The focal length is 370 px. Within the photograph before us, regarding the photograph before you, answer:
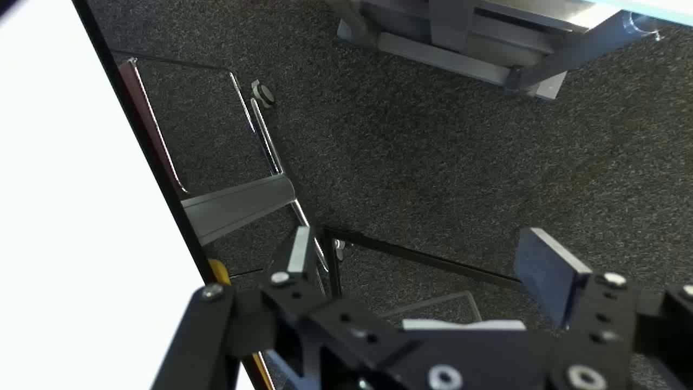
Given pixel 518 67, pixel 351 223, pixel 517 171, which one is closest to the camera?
pixel 518 67

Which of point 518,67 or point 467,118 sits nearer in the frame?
point 518,67

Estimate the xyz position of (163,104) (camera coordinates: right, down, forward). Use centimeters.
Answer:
(-63.9, -32.5, 133.3)

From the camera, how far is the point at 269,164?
1.265 m

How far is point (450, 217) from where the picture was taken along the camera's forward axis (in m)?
1.160

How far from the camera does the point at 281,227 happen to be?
128.1 cm

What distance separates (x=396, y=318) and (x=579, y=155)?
751 mm

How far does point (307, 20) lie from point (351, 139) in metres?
0.390

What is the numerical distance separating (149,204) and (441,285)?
975 millimetres

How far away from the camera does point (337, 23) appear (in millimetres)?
1129

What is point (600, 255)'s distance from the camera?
1.073 metres

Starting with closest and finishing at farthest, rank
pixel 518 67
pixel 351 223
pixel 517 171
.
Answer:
pixel 518 67
pixel 517 171
pixel 351 223

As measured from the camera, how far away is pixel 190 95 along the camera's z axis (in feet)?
4.284

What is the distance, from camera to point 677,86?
0.955m

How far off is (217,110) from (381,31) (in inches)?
24.50

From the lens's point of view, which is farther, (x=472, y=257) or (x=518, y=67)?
(x=472, y=257)

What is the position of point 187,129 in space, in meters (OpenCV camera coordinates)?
(-0.552, -0.233, 1.334)

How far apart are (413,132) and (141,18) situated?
3.377ft

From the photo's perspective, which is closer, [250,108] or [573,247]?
[573,247]

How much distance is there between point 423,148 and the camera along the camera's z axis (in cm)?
114.1

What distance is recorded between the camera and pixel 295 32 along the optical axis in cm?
116.9

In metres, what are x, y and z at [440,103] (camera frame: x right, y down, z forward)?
(0.297, -0.270, 1.103)

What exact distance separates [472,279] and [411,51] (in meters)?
0.725
